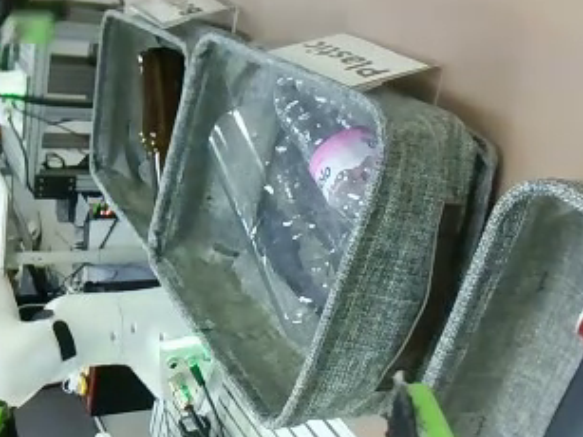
How far does pixel (407, 375) lie from the point of view of this shot?
a. 161.1 cm b. 44.6 cm c. 84.8 cm
b
Between pixel (181, 204) and pixel (120, 417), which is at greater depth?
a. pixel (120, 417) b. pixel (181, 204)
a
what's the real distance pixel (357, 54) to pixel (67, 206)
a. 828.6 cm b. 222.0 cm c. 534.2 cm d. 344.4 cm
b
Need the closer of pixel (357, 54) and pixel (67, 206) to the camera.
a. pixel (67, 206) b. pixel (357, 54)
b
I'm trying to tell which is farther from the camera, pixel (566, 149) or pixel (10, 175).
a. pixel (10, 175) b. pixel (566, 149)
a
Estimate the true distance between pixel (10, 175) and pixel (120, 417).
a. 102.4 cm b. 57.1 cm
a
